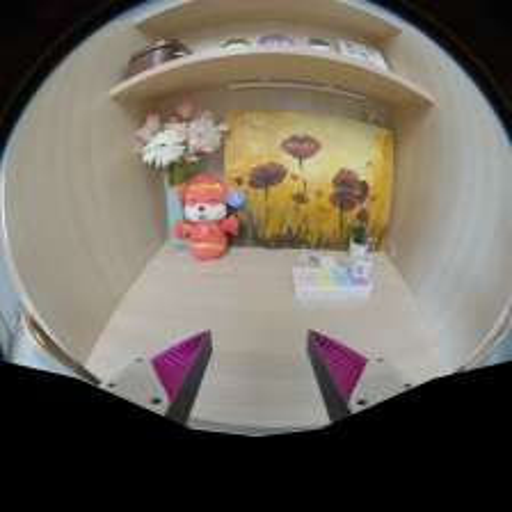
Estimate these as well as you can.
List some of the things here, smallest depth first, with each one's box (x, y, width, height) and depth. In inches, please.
- pink and white flower: [178, 101, 16, 20], 15.1 in
- white pastel power strip: [293, 267, 80, 32], 16.3 in
- pink and white flower: [187, 130, 30, 25], 16.4 in
- red plush toy: [174, 176, 71, 85], 18.8 in
- poppy flower painting: [224, 110, 169, 141], 19.6 in
- small green plant: [350, 219, 20, 26], 19.7 in
- white plug: [299, 249, 19, 16], 19.9 in
- blue flower vase: [167, 187, 20, 64], 20.2 in
- small potted plant: [350, 208, 23, 53], 20.2 in

